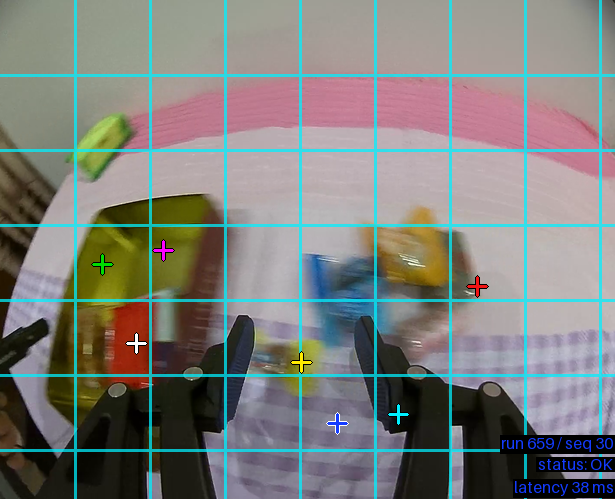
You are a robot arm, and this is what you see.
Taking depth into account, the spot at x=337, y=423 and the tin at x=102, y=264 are 30.0 centimeters apart.
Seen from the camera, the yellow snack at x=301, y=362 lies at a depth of 17.2 centimeters.
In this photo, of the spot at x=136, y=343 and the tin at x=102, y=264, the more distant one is the tin at x=102, y=264.
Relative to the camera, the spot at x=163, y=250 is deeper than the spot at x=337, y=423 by 9.6 centimeters.
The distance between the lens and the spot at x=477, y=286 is 19.3 centimeters.
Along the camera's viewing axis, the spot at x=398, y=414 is 6.0 centimeters out.
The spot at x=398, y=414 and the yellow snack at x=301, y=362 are 12.0 centimeters apart.
